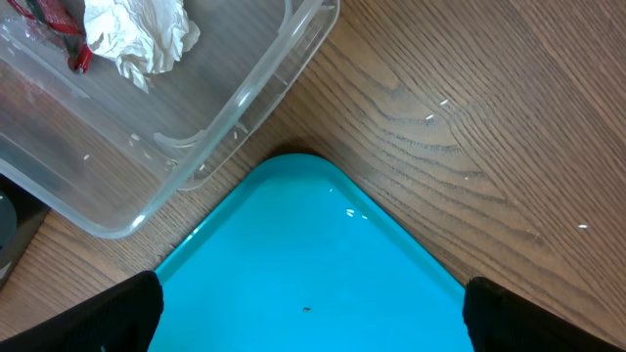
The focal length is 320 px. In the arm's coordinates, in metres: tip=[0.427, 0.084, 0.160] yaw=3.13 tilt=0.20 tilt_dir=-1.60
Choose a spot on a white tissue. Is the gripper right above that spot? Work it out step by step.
White tissue: at (142, 32)
Going straight down, the gripper lands at: (313, 168)
Gap right in the image ≈ -0.103 m
Gap up in the image ≈ 0.092 m
Image right, in the arm's axes = (cos(yaw), sin(yaw)) = (cos(3.13), sin(3.13)) = (-1.000, 0.012)
Image up, in the arm's axes = (-sin(yaw), cos(yaw)) = (-0.012, -1.000)
Move = gap right × image right + gap up × image up = -0.103 × (-1.000, 0.012) + 0.092 × (-0.012, -1.000) = (0.102, -0.093) m
Target = tip + move = (0.427, 0.084) + (0.102, -0.093) = (0.529, -0.009) m
Length of the move = √(0.102² + (-0.093)²) = 0.138 m
Lined up (within 0.02 m)? 0.138 ≥ 0.02, so no
